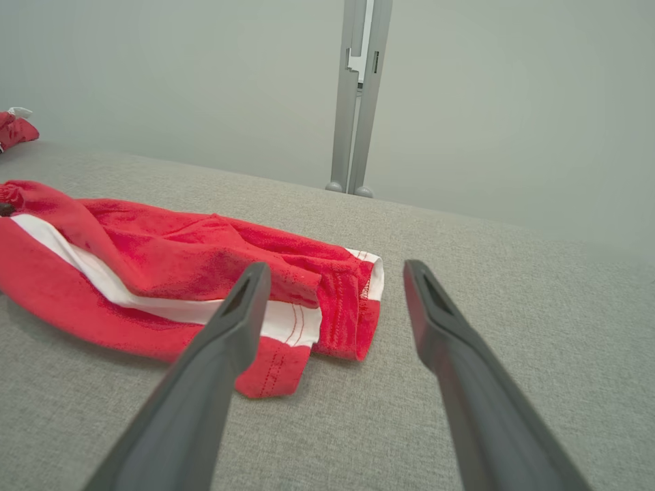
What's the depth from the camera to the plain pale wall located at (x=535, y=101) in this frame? 57.5 centimetres
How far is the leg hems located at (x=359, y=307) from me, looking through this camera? 23.1 centimetres
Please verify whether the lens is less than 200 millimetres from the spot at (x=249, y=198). no
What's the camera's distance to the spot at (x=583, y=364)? 24.9 centimetres
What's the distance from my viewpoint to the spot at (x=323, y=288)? 23.5 centimetres
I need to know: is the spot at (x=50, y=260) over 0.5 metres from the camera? no
